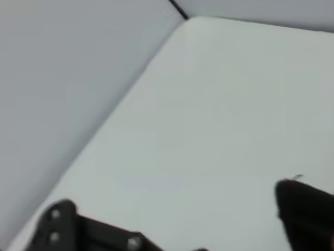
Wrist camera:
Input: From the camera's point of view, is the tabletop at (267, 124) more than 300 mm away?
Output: yes
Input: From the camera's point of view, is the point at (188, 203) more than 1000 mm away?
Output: no
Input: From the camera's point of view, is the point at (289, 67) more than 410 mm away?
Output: yes
